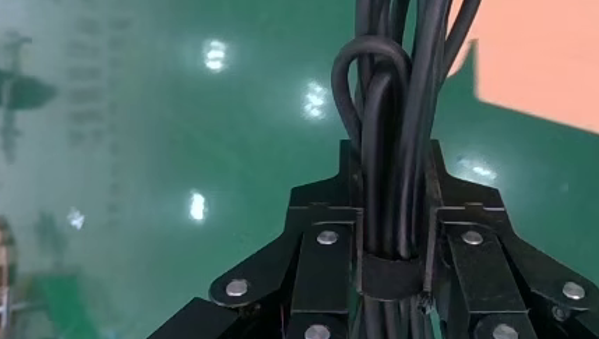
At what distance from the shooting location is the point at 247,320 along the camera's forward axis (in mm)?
106

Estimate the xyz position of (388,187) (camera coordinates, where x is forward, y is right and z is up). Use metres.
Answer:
(0.148, 0.022, -0.004)

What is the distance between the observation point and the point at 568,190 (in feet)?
1.463

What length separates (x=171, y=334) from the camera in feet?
0.330

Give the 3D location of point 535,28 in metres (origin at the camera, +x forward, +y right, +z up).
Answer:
(0.412, 0.167, 0.100)

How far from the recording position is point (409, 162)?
0.143 m

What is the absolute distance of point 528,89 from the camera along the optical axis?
1.385ft

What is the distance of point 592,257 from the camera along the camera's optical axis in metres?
0.433

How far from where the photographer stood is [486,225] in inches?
5.00

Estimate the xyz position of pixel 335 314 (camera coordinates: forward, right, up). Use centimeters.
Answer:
(10.1, 0.6, -2.4)

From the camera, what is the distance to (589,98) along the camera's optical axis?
385 mm

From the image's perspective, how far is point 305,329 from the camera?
0.098 m
